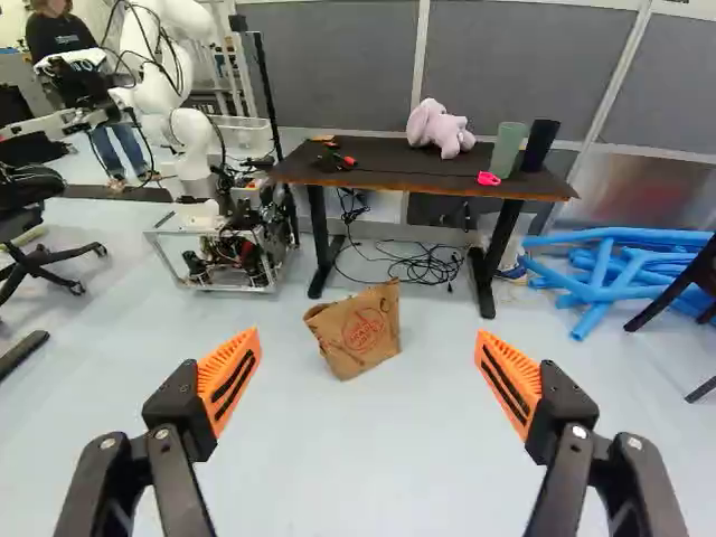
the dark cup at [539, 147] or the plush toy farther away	the plush toy
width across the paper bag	0.333 m
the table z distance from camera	0.942 m
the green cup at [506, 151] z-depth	0.905 m
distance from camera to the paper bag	1.034 m
